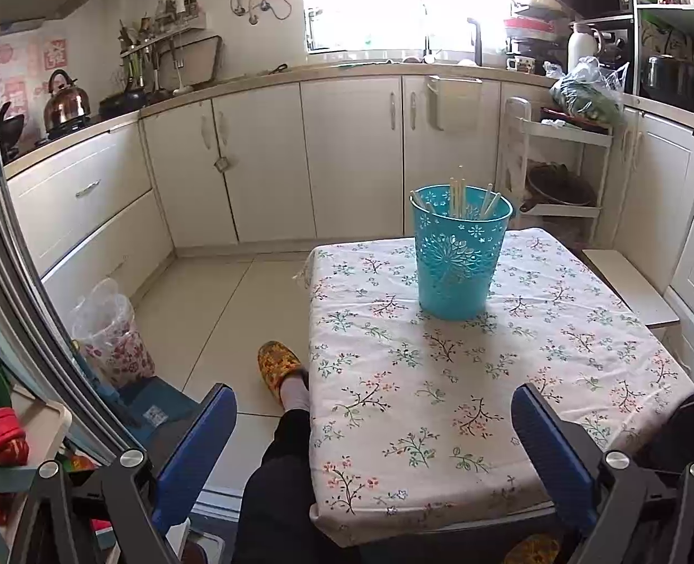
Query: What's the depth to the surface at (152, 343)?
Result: 1110 millimeters
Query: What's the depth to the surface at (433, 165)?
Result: 1235 millimeters
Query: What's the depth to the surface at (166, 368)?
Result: 1009 millimeters
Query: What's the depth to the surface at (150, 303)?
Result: 1319 millimeters
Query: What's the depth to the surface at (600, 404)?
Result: 302 millimeters
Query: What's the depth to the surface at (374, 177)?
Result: 1287 millimeters
